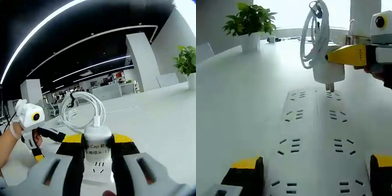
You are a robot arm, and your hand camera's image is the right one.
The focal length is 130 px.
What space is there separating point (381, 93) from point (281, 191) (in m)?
0.273

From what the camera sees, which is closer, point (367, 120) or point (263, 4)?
point (367, 120)

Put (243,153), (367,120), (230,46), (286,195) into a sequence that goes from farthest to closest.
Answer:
(230,46) > (367,120) > (243,153) > (286,195)

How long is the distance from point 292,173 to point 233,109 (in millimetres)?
180

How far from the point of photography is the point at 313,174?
89mm

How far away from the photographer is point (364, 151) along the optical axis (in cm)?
12.7

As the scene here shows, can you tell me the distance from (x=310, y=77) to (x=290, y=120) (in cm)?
19.8

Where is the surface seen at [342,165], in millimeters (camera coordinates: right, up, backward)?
(41, -61, -94)

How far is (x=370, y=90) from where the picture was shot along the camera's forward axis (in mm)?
246

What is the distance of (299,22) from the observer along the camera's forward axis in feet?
6.517

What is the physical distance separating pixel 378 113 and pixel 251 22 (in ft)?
2.644

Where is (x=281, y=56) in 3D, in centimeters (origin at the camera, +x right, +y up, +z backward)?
(-6.0, 18.4, -54.8)

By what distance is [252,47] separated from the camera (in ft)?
2.524

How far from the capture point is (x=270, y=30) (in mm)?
791

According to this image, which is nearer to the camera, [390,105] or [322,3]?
[322,3]

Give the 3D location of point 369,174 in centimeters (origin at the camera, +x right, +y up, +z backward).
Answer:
(6.1, -6.6, -7.9)

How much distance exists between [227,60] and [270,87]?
51.8cm

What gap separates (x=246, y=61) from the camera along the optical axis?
0.537 metres

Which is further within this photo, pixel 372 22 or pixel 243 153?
pixel 372 22

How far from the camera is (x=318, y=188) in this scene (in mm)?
78

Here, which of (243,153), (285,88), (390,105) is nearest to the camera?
(243,153)

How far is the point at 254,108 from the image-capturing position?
0.226 meters

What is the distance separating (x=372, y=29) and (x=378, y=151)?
21.2cm
